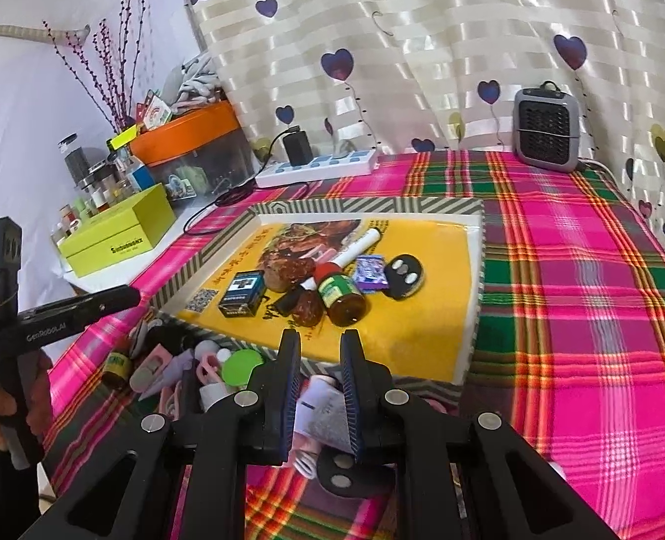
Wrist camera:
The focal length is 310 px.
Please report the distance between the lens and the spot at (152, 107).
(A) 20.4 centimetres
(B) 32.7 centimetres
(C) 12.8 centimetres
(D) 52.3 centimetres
(D)
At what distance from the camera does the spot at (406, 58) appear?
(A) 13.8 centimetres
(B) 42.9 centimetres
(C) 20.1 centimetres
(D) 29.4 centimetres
(B)
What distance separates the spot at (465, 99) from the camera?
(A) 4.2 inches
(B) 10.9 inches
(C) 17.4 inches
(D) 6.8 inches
(C)
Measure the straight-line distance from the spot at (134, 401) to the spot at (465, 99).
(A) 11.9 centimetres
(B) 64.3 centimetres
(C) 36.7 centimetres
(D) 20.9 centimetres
(B)
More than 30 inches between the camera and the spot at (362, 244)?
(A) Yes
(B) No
(B)
